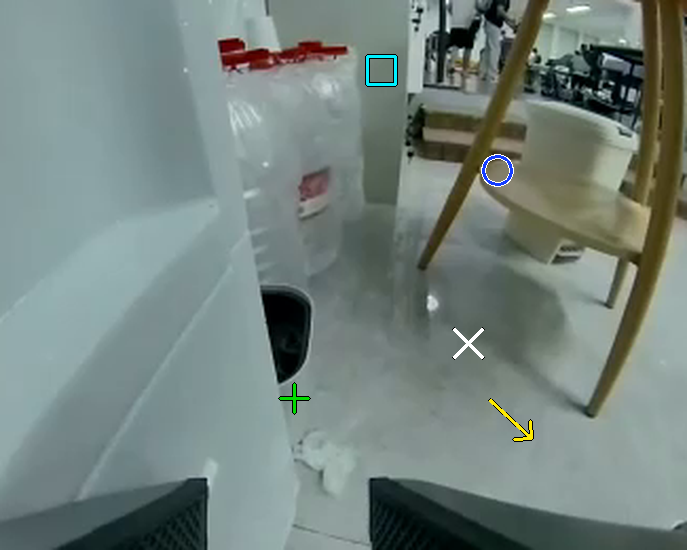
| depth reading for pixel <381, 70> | 35.5 inches |
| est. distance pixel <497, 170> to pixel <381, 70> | 20.4 inches |
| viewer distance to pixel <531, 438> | 17.7 inches |
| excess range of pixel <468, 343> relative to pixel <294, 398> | 11.0 inches |
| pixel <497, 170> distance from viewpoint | 24.6 inches |
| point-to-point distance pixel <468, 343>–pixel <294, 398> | 16.3 inches |
